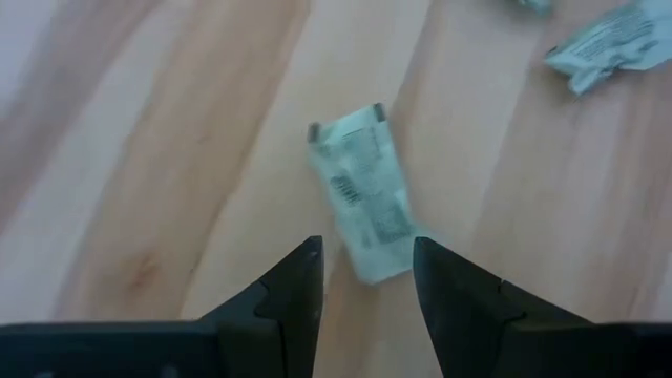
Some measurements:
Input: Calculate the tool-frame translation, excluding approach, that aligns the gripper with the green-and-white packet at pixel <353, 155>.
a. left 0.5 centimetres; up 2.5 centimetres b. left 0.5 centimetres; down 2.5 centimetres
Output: a
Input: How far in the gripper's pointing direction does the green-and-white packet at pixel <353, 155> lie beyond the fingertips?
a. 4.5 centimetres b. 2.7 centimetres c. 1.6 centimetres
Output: b
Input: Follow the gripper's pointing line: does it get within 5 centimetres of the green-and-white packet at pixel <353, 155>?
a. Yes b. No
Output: a
